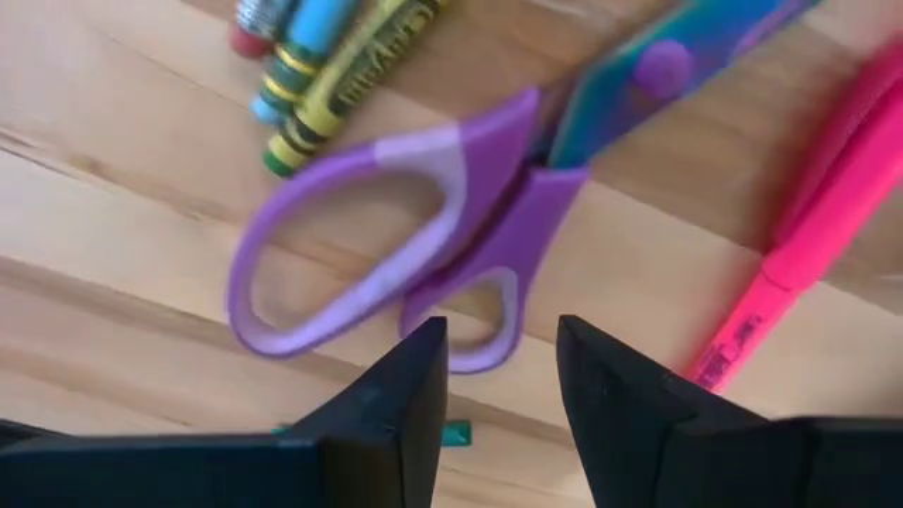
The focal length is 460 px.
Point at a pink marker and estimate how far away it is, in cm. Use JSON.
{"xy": [797, 247], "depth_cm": 10.8}
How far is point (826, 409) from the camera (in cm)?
15.3
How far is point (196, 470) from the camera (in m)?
0.035
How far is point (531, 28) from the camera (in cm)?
8.7
